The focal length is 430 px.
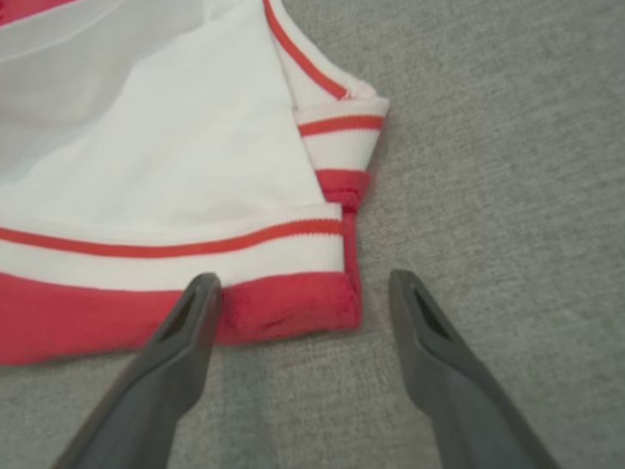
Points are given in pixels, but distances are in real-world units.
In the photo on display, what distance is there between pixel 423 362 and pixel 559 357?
29 mm

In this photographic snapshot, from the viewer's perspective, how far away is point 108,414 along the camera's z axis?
2.60 inches

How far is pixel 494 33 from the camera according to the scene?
0.123 meters

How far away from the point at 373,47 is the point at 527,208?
0.069 meters

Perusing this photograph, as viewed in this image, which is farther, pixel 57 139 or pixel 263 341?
pixel 57 139

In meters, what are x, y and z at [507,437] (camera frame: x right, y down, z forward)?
(0.030, 0.031, 0.065)

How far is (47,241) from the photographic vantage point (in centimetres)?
12.9

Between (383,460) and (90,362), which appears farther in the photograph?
(90,362)

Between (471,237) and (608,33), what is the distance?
0.066 meters

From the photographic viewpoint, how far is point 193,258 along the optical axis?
11.5cm

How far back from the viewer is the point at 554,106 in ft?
0.353

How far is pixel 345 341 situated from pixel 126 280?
6.5 centimetres

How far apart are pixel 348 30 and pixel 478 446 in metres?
0.124

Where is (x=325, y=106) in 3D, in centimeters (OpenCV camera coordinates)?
(0.4, -3.6, 12.2)

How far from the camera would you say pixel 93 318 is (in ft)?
0.386

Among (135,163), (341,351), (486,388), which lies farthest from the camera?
(135,163)

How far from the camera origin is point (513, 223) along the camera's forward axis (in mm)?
99

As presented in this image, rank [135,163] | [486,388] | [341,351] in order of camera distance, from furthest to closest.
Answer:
[135,163]
[341,351]
[486,388]

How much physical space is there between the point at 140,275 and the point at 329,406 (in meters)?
0.064

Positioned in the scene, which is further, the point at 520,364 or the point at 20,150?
the point at 20,150

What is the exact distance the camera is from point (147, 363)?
0.076 m

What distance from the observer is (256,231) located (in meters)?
0.112

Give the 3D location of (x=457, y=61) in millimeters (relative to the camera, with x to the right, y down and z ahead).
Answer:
(40, -48, 122)
